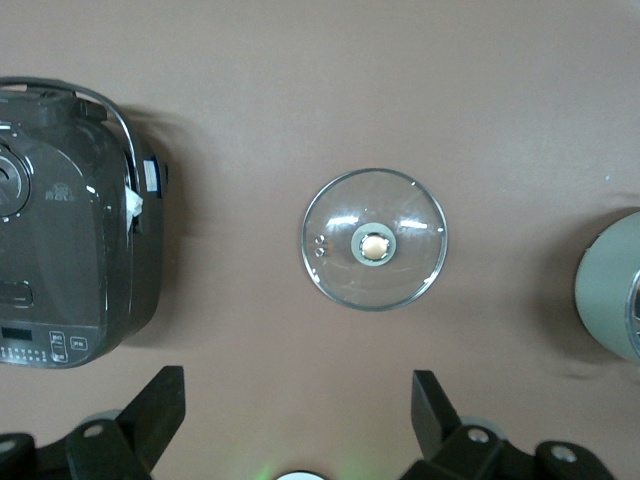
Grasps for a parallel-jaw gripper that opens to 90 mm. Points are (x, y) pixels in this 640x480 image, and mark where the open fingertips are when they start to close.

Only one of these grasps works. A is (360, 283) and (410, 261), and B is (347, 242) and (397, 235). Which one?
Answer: B

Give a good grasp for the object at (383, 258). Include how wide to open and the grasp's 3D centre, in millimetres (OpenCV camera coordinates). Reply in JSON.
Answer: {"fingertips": [[348, 254], [398, 233]], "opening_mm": 87, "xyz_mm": [80, -1, 621]}

